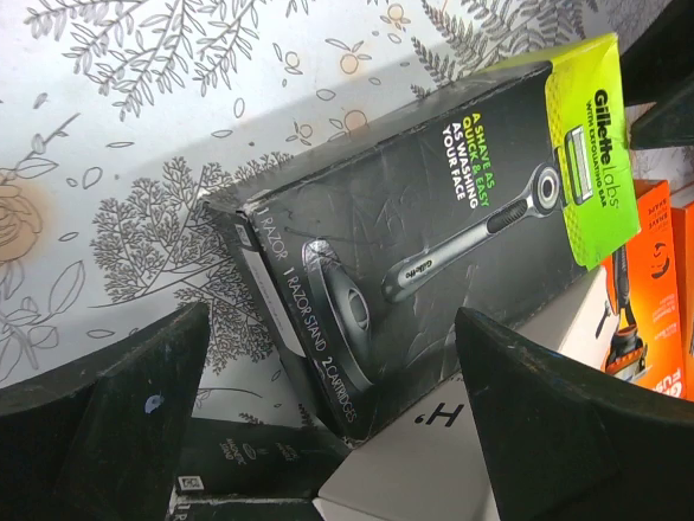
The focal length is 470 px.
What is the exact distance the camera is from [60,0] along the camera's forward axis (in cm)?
14.6

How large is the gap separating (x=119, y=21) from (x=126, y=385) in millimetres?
129

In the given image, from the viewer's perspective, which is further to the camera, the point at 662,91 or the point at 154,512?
the point at 662,91

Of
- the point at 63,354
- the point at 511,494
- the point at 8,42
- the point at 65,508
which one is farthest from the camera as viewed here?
the point at 63,354

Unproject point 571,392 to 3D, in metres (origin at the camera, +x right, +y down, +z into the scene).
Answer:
(0.038, 0.023, 0.080)

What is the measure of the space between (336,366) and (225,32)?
0.13m

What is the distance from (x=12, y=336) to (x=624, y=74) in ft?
1.00

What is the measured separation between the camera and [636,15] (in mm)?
288

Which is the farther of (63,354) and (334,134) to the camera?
(334,134)

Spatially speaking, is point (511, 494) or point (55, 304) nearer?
point (511, 494)

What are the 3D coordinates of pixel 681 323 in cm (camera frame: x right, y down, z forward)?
(24.0, 4.5, 33.6)

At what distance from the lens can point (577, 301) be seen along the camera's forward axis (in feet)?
0.67

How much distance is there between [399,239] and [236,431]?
10.6cm

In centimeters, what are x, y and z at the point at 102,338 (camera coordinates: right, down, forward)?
(-9.1, 2.9, 16.9)

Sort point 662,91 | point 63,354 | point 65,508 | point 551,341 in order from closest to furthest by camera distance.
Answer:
point 65,508
point 63,354
point 551,341
point 662,91

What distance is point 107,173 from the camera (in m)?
0.16

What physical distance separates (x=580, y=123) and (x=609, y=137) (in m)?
0.02

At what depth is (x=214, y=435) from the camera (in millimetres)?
182

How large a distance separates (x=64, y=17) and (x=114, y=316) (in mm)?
103

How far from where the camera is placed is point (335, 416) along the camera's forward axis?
0.531 ft

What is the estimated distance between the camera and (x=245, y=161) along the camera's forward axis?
7.27 inches

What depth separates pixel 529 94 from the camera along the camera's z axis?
181 millimetres

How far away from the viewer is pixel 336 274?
5.98 inches
